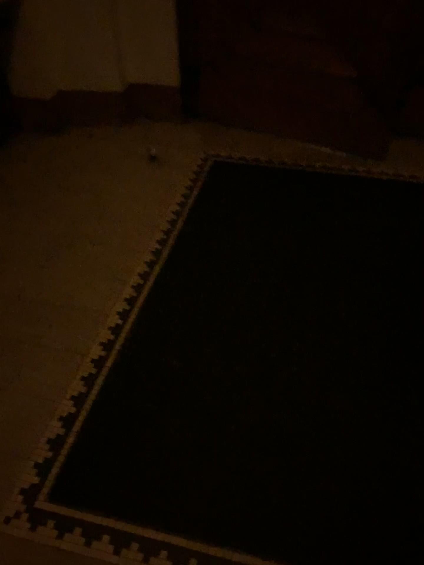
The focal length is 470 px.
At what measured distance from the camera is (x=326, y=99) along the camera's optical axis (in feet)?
8.54

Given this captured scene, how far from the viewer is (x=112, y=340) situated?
1729 mm

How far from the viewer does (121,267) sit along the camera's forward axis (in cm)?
202

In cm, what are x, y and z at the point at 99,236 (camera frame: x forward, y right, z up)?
(218, -52, 19)

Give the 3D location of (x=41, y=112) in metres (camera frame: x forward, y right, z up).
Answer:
(2.92, -1.06, 1.03)

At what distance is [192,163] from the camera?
2668mm

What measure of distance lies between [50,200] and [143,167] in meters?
0.55

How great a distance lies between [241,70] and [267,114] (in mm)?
298

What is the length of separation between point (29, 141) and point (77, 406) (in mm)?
1963

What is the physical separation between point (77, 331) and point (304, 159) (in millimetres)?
1652

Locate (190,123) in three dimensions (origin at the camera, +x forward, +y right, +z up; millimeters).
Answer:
(3033, -138, 995)

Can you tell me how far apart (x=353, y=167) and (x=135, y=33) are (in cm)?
153

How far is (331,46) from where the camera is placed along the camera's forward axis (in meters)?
2.42

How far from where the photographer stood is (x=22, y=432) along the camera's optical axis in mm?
1461

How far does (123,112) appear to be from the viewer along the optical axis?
3.03 m

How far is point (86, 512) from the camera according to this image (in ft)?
4.20

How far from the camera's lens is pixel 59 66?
282 cm
